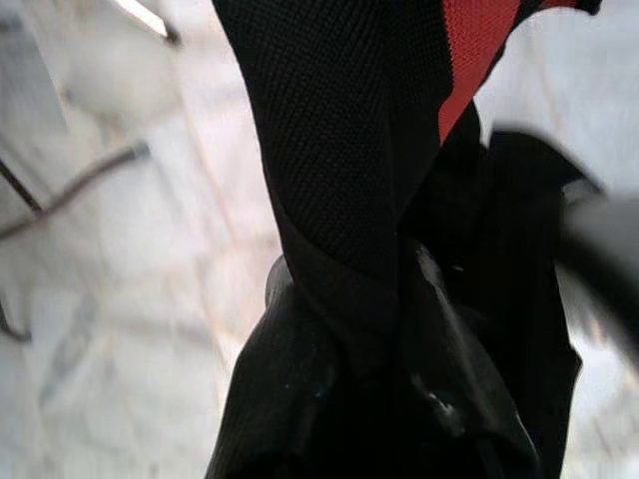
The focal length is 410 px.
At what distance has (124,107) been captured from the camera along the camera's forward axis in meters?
0.808

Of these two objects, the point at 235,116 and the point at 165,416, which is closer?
the point at 235,116

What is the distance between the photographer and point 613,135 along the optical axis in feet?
1.752

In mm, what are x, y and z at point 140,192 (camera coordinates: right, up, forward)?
(-369, 93, 819)

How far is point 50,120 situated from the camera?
2.877 ft

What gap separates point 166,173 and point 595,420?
0.847 meters

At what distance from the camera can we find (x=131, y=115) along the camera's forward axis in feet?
2.638

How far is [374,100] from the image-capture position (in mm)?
55

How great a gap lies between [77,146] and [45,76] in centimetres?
16.8

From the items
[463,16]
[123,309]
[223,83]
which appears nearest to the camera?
[463,16]

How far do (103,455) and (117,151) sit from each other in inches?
28.38

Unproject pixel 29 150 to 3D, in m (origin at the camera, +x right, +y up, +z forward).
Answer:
(-0.664, 0.199, 0.914)

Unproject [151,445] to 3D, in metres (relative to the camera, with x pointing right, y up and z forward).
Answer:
(-0.386, -0.469, 0.909)

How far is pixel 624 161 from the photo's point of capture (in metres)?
0.532

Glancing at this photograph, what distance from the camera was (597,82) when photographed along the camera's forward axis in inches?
20.87

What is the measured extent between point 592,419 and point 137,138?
3.068ft

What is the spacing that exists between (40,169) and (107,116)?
0.233 metres

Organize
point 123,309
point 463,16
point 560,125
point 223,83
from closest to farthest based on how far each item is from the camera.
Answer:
point 463,16
point 560,125
point 223,83
point 123,309

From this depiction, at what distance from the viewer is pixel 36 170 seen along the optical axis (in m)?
0.913

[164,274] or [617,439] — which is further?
[164,274]

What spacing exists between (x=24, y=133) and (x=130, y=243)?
14.72 inches

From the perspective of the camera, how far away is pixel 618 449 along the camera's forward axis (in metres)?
0.611

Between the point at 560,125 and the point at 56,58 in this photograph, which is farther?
the point at 56,58
